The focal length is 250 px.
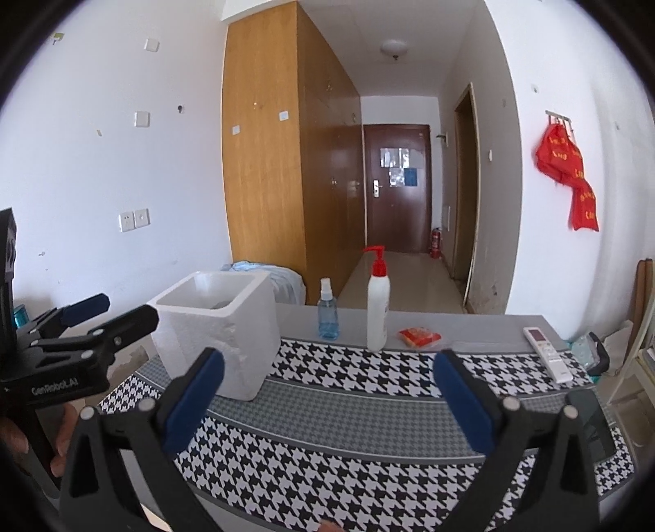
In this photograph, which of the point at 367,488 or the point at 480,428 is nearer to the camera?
the point at 480,428

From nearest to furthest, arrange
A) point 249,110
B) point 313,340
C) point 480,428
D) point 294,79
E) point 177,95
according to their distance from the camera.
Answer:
point 480,428
point 313,340
point 177,95
point 294,79
point 249,110

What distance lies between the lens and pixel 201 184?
1.351 meters

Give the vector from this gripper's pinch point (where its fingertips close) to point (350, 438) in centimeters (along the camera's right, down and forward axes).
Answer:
(2.8, 17.8, 15.6)

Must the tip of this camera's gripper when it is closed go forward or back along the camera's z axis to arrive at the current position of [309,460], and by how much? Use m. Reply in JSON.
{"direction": "forward", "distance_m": 0.124}

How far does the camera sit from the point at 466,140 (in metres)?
2.107

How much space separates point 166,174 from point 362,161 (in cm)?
300.6

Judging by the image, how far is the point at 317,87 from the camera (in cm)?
149.3

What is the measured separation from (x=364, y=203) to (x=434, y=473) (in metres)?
3.862

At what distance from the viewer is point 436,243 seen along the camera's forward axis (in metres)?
3.466

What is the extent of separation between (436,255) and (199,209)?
3.224 meters

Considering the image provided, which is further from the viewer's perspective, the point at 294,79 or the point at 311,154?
the point at 311,154

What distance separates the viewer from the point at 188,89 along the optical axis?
40.57 inches

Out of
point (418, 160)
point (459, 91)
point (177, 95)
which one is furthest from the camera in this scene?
point (418, 160)

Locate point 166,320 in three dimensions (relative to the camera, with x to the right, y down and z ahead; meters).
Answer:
(-0.240, 0.063, 0.313)

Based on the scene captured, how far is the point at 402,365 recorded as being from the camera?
1.377 ft

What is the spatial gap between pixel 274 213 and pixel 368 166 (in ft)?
8.514

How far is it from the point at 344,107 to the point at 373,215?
1841 millimetres

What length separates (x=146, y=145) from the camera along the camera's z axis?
0.893 metres

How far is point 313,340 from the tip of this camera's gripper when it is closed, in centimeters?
40.0

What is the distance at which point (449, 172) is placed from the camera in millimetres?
2763

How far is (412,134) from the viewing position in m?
3.195

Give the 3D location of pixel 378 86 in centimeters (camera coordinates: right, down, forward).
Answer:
(72.1, -272.3, 274.1)

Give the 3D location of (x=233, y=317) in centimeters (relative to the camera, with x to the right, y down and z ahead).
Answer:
(-12.2, 5.1, 30.5)

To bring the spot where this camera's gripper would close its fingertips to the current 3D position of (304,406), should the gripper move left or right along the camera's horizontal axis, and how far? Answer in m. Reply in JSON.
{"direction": "left", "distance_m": 0.037}

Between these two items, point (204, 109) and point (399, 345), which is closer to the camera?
point (399, 345)

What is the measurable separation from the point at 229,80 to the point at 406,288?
2.541 m
